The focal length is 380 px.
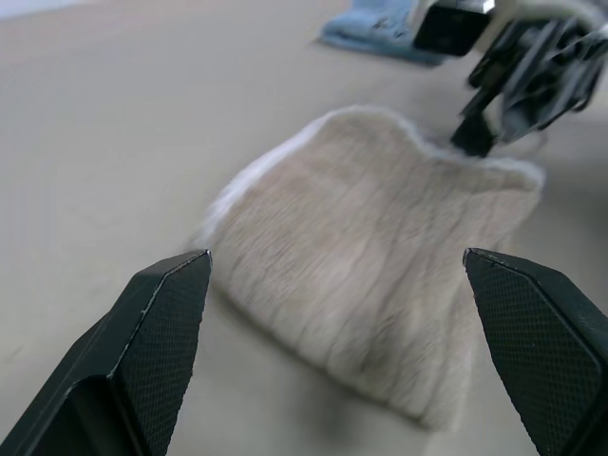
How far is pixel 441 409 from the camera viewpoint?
5.27 inches

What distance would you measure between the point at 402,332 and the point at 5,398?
154mm

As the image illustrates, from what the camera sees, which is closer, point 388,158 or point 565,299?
point 565,299

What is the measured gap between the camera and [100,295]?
0.172m

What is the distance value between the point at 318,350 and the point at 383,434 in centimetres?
3.7

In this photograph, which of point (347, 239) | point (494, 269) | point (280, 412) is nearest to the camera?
point (494, 269)

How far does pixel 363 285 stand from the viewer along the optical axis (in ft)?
0.543

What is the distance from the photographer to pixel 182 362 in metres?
0.080

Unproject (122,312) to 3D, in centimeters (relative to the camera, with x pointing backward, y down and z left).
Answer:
(-6.7, 1.5, 3.3)

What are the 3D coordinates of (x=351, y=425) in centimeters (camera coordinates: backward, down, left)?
(-13.0, 6.9, -1.6)

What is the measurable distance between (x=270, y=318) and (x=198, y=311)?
0.062 m

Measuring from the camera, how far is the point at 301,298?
15.6 centimetres

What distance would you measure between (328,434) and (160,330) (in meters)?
0.085

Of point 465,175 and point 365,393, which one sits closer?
point 365,393

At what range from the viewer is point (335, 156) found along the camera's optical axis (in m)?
0.217

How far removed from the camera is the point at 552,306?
6.8 cm

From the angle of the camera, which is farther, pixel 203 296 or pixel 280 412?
pixel 280 412

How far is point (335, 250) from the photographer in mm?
174

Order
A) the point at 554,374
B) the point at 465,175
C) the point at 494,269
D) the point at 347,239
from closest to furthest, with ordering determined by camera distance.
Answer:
the point at 554,374 → the point at 494,269 → the point at 347,239 → the point at 465,175

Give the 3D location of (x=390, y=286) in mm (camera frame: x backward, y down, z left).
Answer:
(-167, 25, -39)

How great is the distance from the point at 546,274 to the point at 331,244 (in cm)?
10.6

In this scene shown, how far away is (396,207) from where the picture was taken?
20.2cm

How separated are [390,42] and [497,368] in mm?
440
